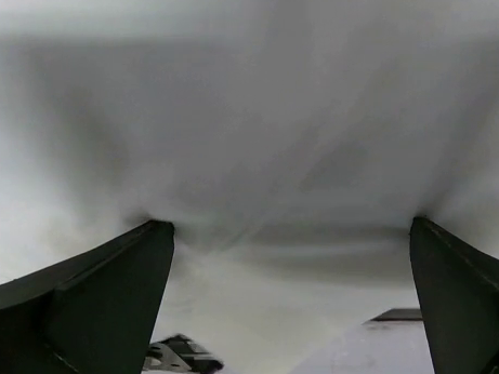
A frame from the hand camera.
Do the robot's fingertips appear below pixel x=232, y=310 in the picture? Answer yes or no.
no
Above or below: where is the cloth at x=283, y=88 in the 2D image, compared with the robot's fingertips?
above
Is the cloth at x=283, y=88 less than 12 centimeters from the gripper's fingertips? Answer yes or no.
yes
